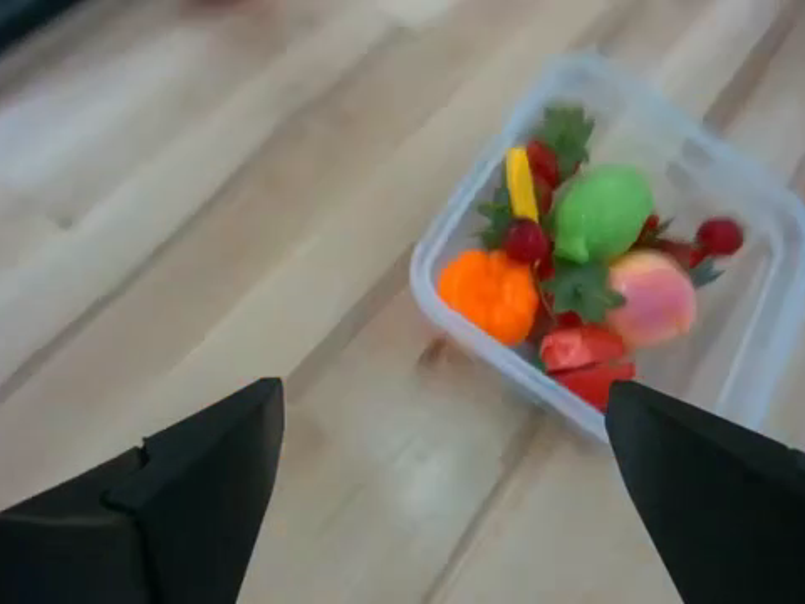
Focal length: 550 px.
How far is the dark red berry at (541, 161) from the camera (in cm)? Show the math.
Physical size ≈ 2.6 cm
Edges: (526, 146), (561, 180)
Size in pixels = √((561 - 526)² + (180 - 146)²) = 49 px
Depth = focal length × physical size / size in pixels = 550 × 2.6 / 49 = 29.2 cm
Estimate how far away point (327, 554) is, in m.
0.254
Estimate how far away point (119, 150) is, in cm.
28.6
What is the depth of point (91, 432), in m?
0.248
